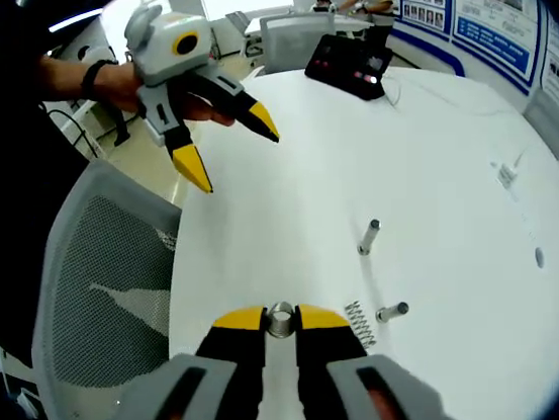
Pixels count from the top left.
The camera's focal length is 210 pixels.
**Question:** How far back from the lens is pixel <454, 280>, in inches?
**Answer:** 7.1 inches.

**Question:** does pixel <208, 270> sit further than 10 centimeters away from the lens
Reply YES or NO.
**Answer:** YES.

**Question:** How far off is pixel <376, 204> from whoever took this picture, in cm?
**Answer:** 25.8 centimeters.

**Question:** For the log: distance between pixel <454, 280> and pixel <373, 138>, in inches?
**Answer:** 10.3 inches.

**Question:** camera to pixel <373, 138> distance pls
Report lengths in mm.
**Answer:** 329 millimeters.

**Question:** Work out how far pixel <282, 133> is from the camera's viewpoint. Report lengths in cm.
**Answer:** 36.8 centimeters.

